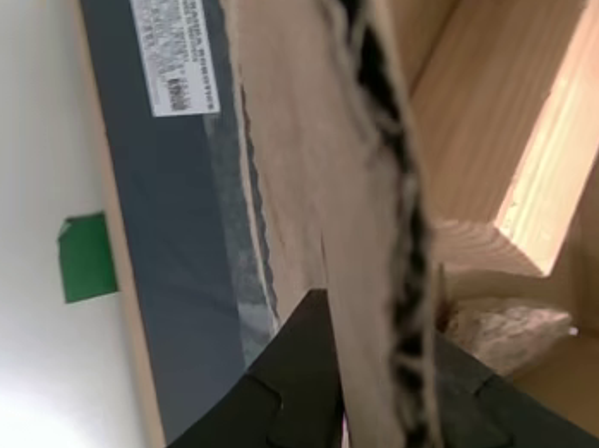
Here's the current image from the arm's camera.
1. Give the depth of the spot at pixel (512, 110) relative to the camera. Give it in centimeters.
21.2 cm
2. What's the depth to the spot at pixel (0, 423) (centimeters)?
18.6 cm
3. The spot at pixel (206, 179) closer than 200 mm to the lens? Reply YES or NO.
YES
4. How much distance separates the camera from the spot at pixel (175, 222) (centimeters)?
15.4 cm
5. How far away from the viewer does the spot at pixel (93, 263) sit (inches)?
7.7 in
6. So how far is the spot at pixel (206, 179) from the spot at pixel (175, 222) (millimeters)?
21 mm
